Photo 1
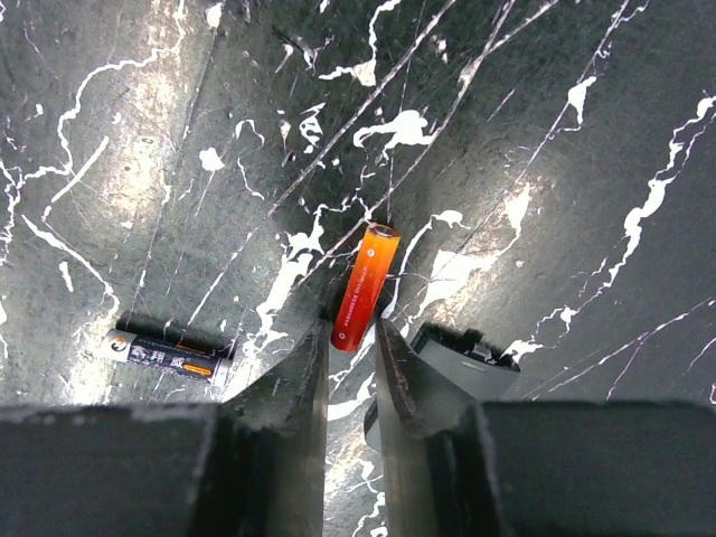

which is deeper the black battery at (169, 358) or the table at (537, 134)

The black battery

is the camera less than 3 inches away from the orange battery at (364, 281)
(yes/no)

No

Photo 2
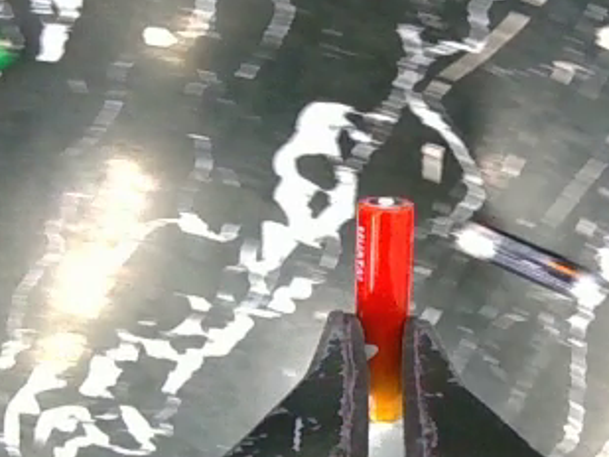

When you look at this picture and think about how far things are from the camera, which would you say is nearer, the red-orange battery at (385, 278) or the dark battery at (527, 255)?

The red-orange battery

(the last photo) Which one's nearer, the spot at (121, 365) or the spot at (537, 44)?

The spot at (537, 44)

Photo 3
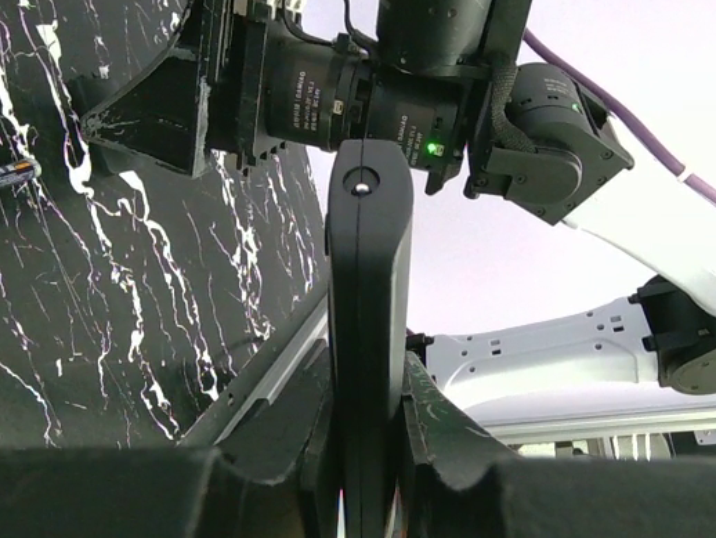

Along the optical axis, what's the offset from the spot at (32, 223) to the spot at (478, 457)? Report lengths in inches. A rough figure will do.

-8 inches

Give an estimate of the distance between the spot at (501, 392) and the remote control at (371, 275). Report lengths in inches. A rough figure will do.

17 inches

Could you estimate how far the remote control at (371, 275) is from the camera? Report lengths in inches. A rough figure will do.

3 inches

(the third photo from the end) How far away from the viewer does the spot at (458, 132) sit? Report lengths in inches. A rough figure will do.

5 inches

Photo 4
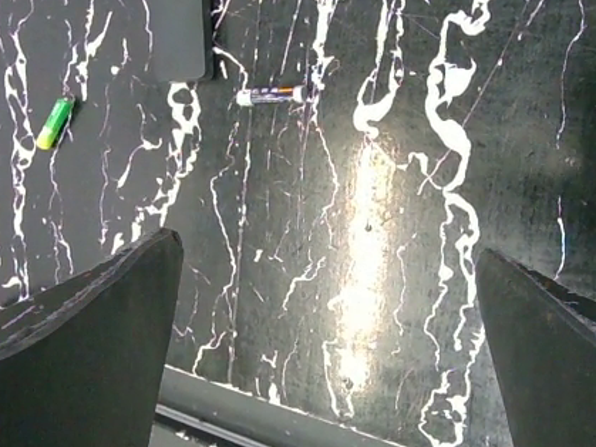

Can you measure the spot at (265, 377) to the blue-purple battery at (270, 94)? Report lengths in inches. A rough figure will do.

7 inches

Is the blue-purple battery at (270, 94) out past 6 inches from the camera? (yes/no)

Yes

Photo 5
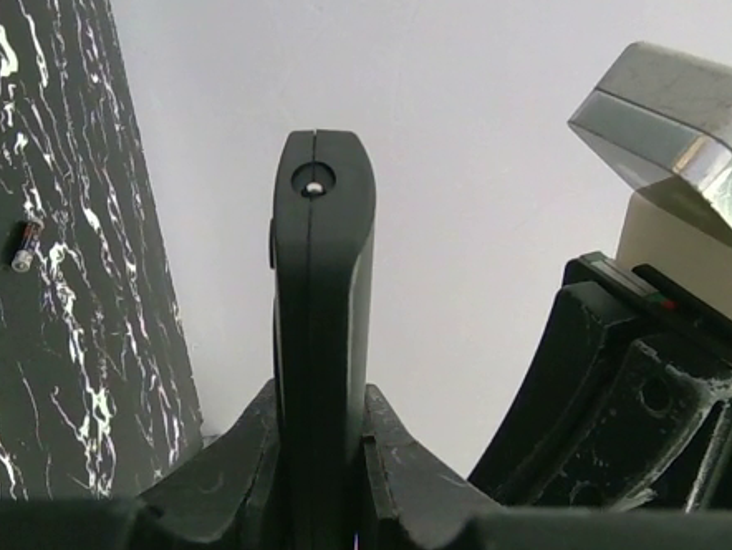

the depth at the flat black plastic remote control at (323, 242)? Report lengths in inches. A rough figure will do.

3 inches

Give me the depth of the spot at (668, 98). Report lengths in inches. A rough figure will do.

5 inches

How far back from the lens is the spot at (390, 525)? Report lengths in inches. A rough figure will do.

3 inches

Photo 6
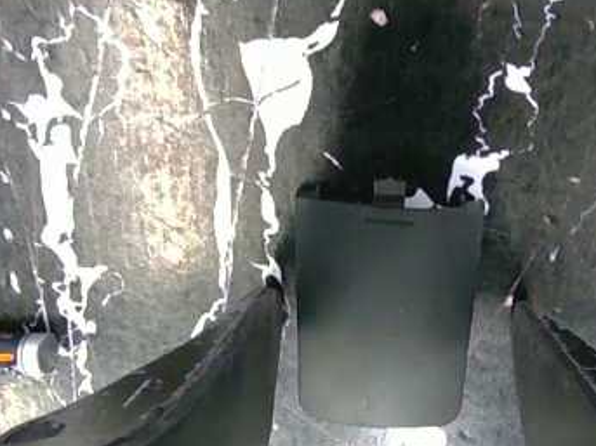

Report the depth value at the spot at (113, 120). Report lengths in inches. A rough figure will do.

6 inches

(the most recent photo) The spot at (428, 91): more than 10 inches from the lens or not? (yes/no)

No

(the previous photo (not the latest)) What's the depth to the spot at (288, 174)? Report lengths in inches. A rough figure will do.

3 inches

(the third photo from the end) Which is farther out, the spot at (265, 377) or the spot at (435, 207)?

The spot at (265, 377)

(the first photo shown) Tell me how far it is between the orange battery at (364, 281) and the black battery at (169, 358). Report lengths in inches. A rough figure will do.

3 inches

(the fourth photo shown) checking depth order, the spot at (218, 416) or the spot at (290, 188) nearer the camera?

The spot at (290, 188)

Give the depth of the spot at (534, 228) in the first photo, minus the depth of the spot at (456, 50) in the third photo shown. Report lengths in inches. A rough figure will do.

-5 inches

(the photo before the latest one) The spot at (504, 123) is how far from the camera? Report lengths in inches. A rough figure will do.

30 inches

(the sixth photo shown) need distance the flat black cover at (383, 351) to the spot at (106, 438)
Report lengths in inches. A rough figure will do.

3 inches

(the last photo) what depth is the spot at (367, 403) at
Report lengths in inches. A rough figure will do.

6 inches

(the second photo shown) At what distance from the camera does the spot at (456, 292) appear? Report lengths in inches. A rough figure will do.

9 inches

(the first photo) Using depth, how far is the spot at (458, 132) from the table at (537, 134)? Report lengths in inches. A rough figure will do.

1 inch

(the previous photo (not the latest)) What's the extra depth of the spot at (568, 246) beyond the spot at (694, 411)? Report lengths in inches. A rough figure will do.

25 inches

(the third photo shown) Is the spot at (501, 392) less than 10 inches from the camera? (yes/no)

No

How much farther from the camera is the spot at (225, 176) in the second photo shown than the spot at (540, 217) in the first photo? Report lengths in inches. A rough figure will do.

4 inches

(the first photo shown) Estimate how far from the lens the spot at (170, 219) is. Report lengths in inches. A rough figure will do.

5 inches

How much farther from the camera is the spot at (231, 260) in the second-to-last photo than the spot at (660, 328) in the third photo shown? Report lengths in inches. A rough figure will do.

13 inches

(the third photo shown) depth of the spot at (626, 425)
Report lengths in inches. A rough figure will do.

32 inches

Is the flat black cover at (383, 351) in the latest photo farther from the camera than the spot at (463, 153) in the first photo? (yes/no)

Yes

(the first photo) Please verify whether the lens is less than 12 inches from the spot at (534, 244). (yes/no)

Yes

